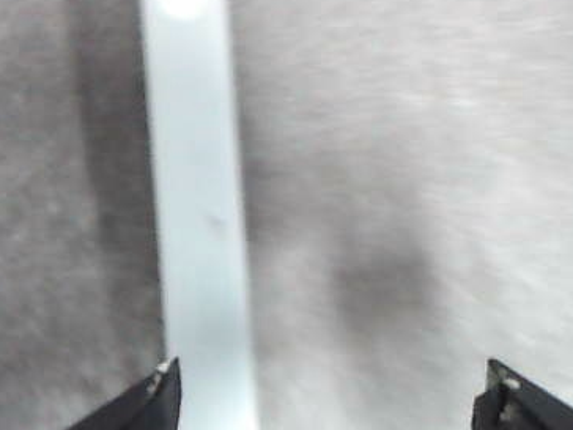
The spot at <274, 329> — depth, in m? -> 0.172
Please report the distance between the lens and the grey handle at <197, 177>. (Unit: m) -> 0.170
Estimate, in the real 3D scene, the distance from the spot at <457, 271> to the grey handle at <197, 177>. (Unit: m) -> 0.073
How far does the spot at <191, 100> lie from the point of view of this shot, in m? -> 0.172
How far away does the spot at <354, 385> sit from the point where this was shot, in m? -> 0.174
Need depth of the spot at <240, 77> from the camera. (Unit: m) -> 0.185
